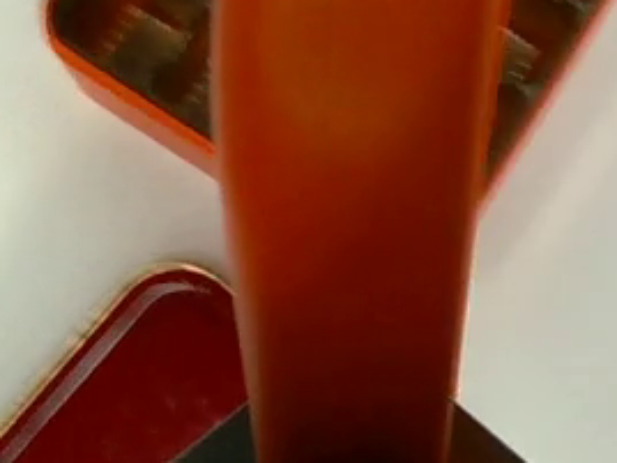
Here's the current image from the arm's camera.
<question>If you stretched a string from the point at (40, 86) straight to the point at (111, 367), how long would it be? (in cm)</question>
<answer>12.5 cm</answer>
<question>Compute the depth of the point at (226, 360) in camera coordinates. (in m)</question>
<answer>0.379 m</answer>
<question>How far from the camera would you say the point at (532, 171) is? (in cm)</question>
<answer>39.6 cm</answer>
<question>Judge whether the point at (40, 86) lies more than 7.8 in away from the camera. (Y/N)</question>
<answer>Y</answer>
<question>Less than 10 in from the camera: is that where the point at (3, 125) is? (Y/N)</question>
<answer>N</answer>
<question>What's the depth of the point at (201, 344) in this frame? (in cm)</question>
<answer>37.9 cm</answer>
